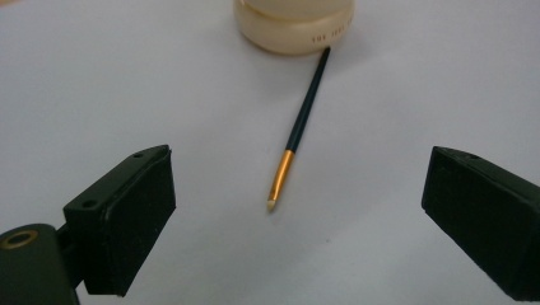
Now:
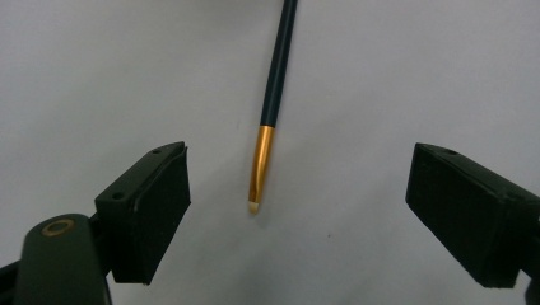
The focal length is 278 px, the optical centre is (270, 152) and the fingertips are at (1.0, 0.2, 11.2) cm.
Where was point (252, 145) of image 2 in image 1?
[275, 166]
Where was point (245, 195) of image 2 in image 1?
[265, 197]
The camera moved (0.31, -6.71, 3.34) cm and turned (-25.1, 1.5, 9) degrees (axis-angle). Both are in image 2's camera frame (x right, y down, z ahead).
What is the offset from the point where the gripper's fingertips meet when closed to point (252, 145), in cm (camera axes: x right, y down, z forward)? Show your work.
Same point in image 1: (275, 166)
Lens distortion: small
Corrected for the turn = (275, 166) rotated by (25.1, -1.5, -9) degrees = (260, 39)
Disparity in y = 39 − 145 = -106 px
Pixels from centre = 39 − 152 = -113 px
Depth = (focal length × move down − pixels from centre × move ahead) ÷ disparity = (278 × (-6.71) − (-113) × 3.34) ÷ (-106) = (-1865.38 − (-377.42)) ÷ (-106) = -1487.96 ÷ (-106) = 14.0 cm
Right of the camera = (x − centre x) × depth ÷ focal length = (252 − 270) × 14.0 ÷ 278 = -0.9 cm
Down from the camera = (y − centre y) × depth ÷ focal length = (145 − 152) × 14.0 ÷ 278 = -0.4 cm
From the fingertips = (right, down, depth) − fingertips = (-0.9, -0.4, 14.0) − (1.0, 0.2, 11.2) = (-1.9, -0.6, 2.8) cm
If I closed now, would that point be between the fingertips? no
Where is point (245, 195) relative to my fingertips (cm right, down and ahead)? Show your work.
Same point in image 1: (265, 197)
Lens distortion: small
Corrected for the turn = (265, 197) rotated by (25.1, -1.5, -9) degrees = (255, 74)
Disparity in y = 74 − 195 = -121 px
Pixels from centre = 74 − 152 = -78 px
Depth = (focal length × move down − pixels from centre × move ahead) ÷ disparity = (278 × (-6.71) − (-78) × 3.34) ÷ (-121) = (-1865.38 − (-260.52)) ÷ (-121) = -1604.86 ÷ (-121) = 13.3 cm
Right of the camera = (x − centre x) × depth ÷ focal length = (245 − 270) × 13.3 ÷ 278 = -1.2 cm
Down from the camera = (y − centre y) × depth ÷ focal length = (195 − 152) × 13.3 ÷ 278 = 2.1 cm
From the fingertips = (right, down, depth) − fingertips = (-1.2, 2.1, 13.3) − (1.0, 0.2, 11.2) = (-2.2, 1.9, 2.1) cm
If I closed now, would that point be between the fingertips? no
